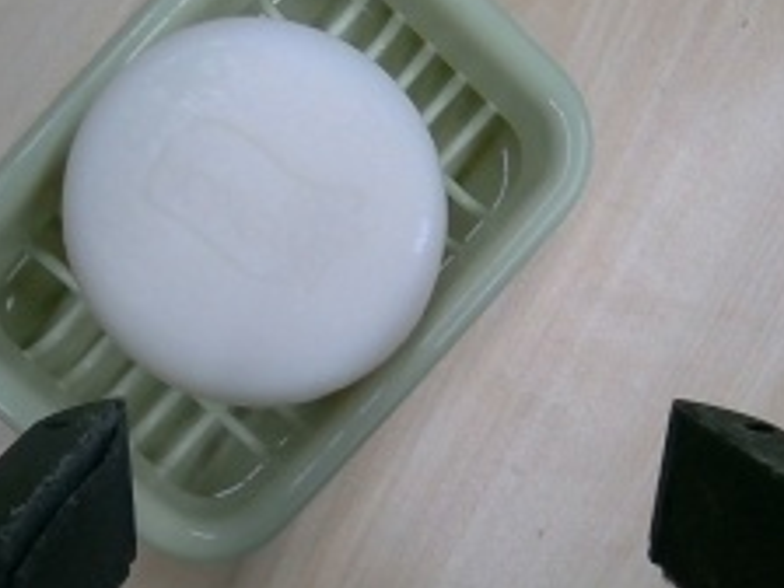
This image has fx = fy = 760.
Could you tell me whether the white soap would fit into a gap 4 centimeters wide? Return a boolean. false
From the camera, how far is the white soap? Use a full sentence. The scene depth at the white soap is 12 centimeters.
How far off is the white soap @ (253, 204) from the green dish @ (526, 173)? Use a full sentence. The Euclidean distance from the green dish to the white soap measures 6 centimeters.
